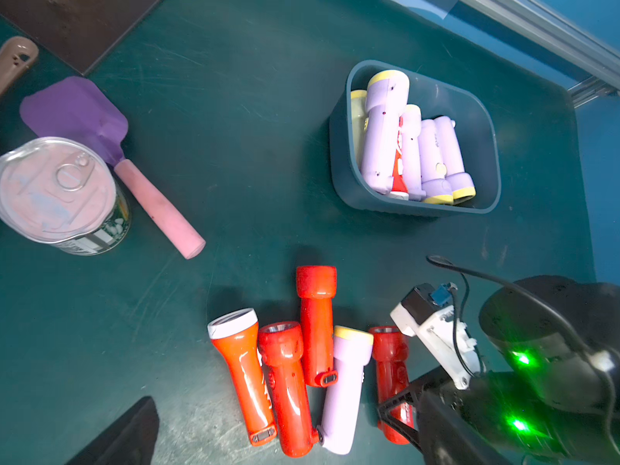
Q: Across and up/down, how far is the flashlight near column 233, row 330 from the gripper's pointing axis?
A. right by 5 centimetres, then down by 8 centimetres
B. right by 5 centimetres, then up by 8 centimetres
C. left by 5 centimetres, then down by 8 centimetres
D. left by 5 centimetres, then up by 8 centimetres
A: C
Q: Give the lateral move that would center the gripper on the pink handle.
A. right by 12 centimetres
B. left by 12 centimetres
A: B
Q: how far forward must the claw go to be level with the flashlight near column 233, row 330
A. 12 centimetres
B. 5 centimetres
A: A
